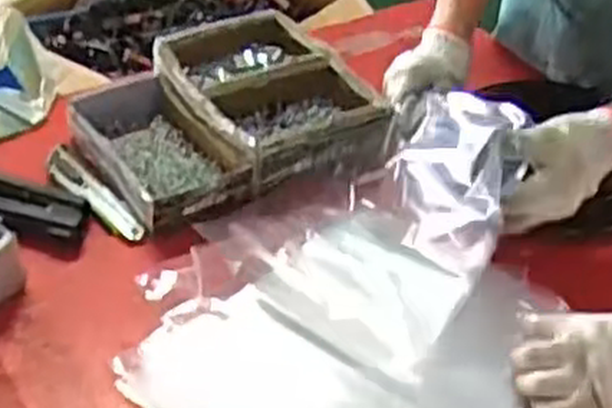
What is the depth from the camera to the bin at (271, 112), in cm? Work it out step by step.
Edge pixels: (154, 45), (384, 139)
True span across the view ≈ 27.3 cm
Span in pixels = √((384 - 154)² + (139 - 45)²) = 248 px
Focal length ≈ 930 px
Depth = focal length · true span / span in pixels = 930 · 27.3 / 248 = 102.4 cm
